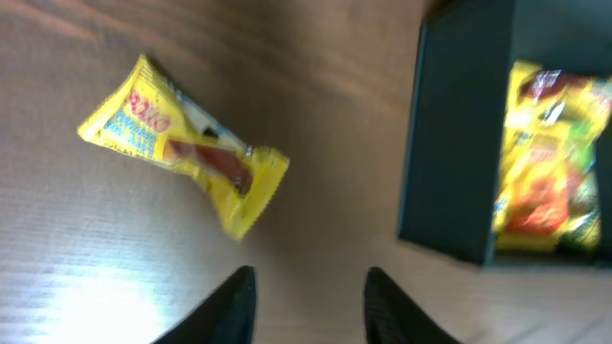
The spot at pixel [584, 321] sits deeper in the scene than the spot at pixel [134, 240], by 17.8 centimetres.
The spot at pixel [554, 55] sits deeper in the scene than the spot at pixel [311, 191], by 4.3 centimetres.
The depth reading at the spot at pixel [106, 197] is 17.4 centimetres.
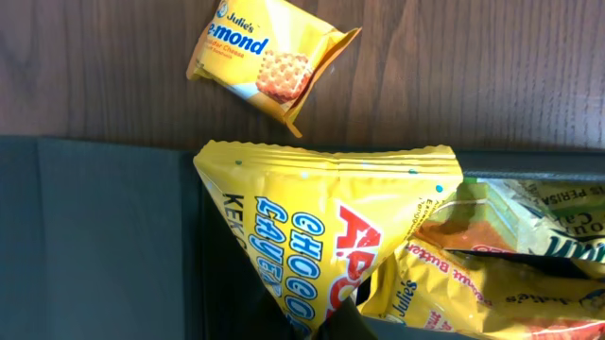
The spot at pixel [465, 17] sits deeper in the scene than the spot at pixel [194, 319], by 5.3 centimetres.
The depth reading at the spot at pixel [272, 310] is 6.4 centimetres.
